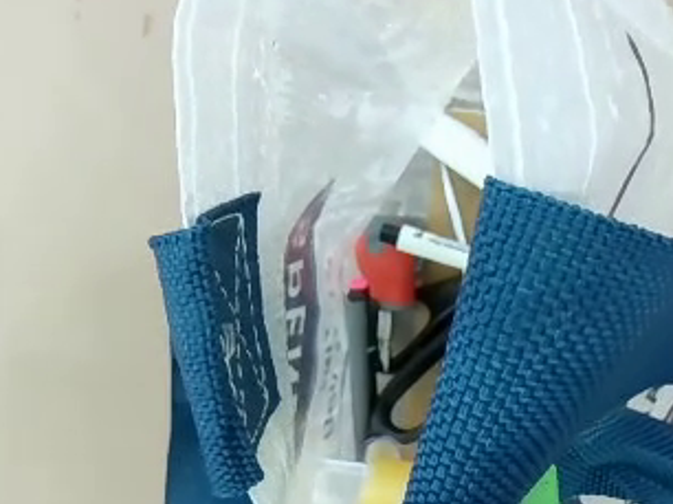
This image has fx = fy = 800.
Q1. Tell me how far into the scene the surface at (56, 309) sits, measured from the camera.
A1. 48.8cm

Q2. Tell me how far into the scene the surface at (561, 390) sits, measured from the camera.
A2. 8.9cm

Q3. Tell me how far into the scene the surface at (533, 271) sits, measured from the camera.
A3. 8.6cm

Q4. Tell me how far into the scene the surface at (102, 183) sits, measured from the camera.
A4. 45.7cm

